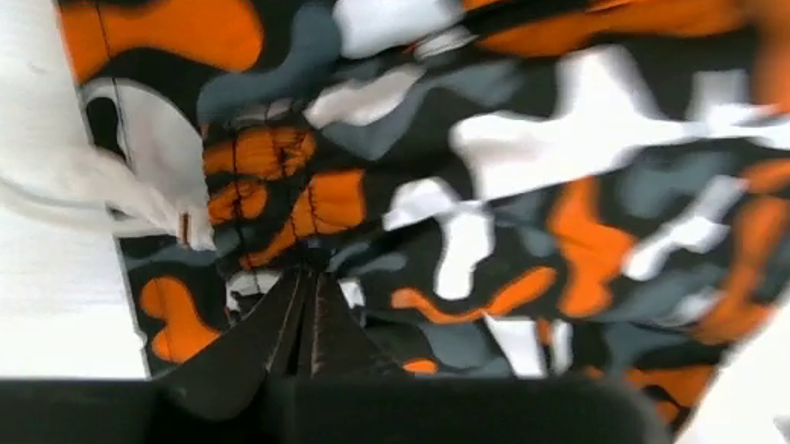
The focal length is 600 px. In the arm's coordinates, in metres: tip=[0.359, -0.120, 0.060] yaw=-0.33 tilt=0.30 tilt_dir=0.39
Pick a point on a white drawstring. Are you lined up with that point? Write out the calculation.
White drawstring: pixel (96, 181)
Spot straight below the gripper: (301, 258)
Gap right in the image ≈ -0.053 m
Gap up in the image ≈ 0.007 m
Image right, in the arm's axes = (cos(yaw), sin(yaw)) = (cos(-0.33), sin(-0.33)) = (0.946, -0.324)
Image up, in the arm's axes = (-sin(yaw), cos(yaw)) = (0.324, 0.946)
Move = gap right * image right + gap up * image up = -0.053 * (0.946, -0.324) + 0.007 * (0.324, 0.946) = (-0.048, 0.024) m
Target = tip + move = (0.359, -0.120) + (-0.048, 0.024) = (0.311, -0.096) m
Distance to move = sqrt((-0.048)^2 + 0.024^2) = 0.054 m
Lined up (within 0.02 m)? 0.054 >= 0.02, so no
